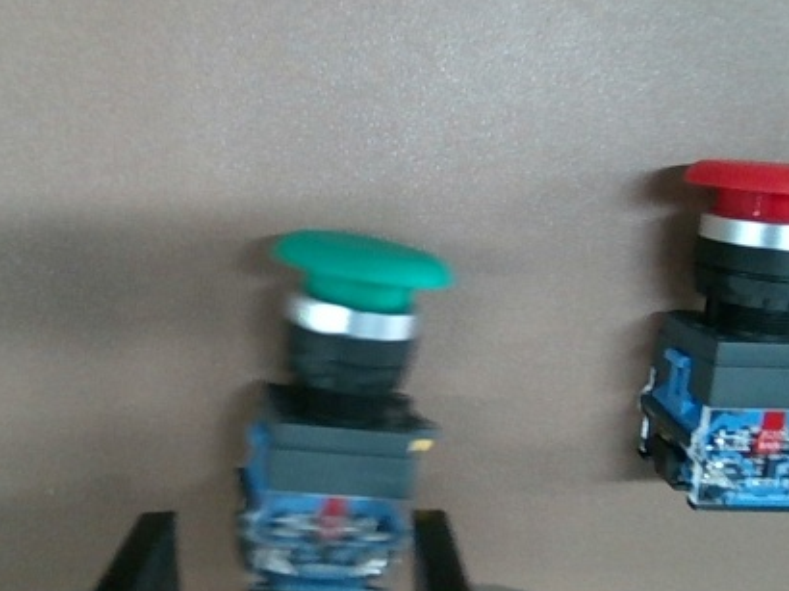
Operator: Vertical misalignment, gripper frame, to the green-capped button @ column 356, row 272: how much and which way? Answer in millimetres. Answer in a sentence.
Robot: In tool coordinates, the vertical delta from the gripper's pointing axis to the green-capped button @ column 356, row 272 is 61 mm up.
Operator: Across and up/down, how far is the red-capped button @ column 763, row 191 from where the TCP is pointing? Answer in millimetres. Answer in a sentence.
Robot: Depth aside, aligning with the red-capped button @ column 763, row 191 needs a move of 97 mm right and 78 mm up.
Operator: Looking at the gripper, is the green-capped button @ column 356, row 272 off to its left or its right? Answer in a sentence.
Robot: Relative to the end effector, the green-capped button @ column 356, row 272 falls on the right.
